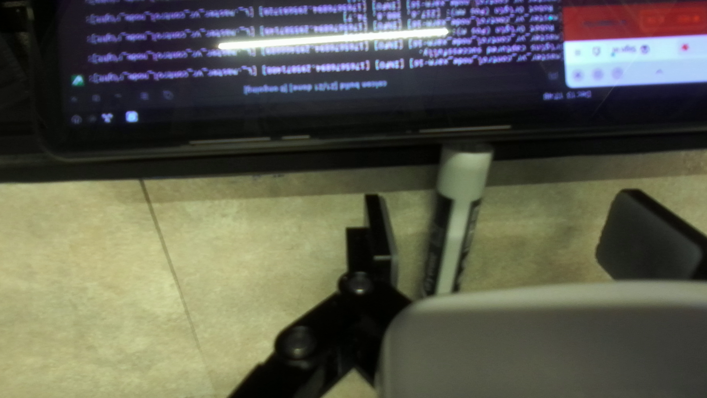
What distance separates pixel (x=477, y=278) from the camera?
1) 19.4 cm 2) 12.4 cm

1

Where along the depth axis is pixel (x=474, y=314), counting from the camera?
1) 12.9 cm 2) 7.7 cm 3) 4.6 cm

2

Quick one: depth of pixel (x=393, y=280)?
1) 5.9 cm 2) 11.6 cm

2

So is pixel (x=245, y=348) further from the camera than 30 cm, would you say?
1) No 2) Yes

1

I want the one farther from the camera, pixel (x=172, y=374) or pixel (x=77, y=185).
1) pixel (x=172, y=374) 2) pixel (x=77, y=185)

1

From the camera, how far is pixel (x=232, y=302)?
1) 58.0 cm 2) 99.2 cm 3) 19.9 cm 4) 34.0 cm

3

